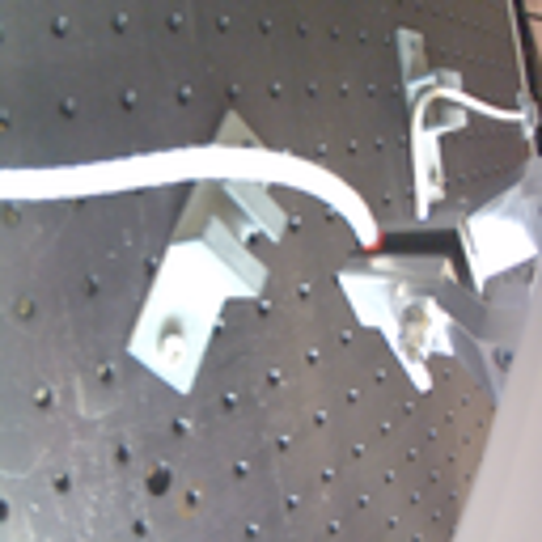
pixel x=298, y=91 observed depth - 22.6 centimetres
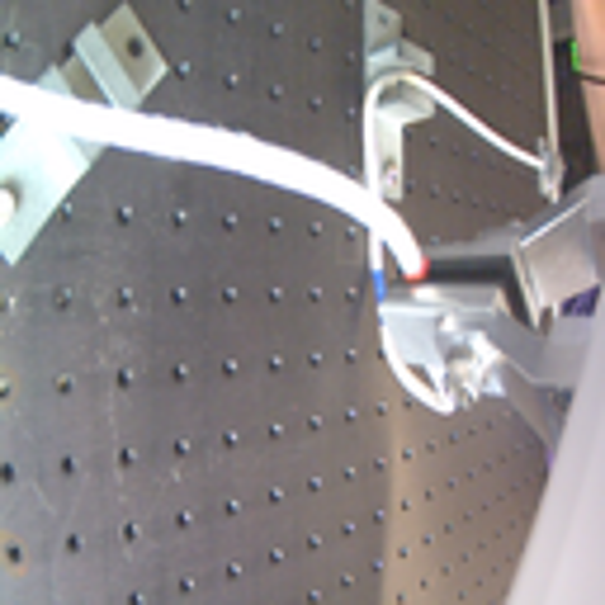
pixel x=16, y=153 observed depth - 16.9 centimetres
